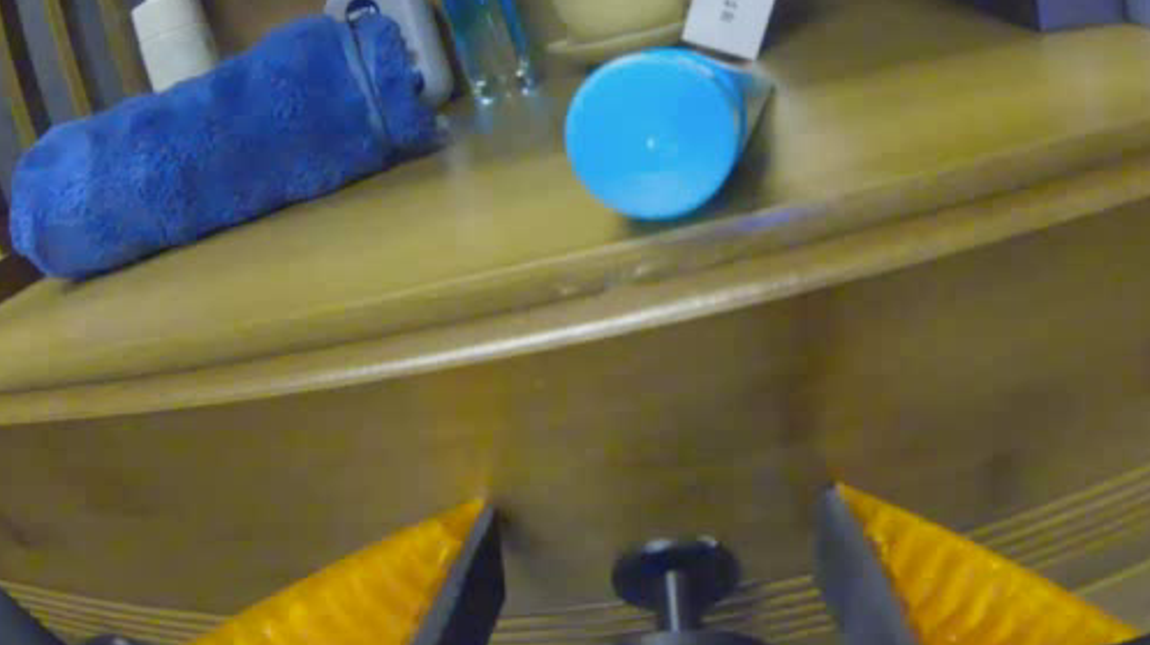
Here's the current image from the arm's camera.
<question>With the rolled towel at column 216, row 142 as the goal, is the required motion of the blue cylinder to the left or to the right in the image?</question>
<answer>left</answer>
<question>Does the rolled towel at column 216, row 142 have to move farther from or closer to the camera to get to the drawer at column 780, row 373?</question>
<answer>closer</answer>
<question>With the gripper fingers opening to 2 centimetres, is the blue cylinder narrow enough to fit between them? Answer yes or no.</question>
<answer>No</answer>
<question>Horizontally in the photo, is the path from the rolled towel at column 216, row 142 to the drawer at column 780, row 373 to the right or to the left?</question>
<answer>right</answer>
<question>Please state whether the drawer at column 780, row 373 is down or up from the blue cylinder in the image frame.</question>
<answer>down</answer>
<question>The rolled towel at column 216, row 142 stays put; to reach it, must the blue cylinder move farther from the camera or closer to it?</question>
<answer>farther</answer>
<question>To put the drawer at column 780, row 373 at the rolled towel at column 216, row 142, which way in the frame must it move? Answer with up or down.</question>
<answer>up</answer>
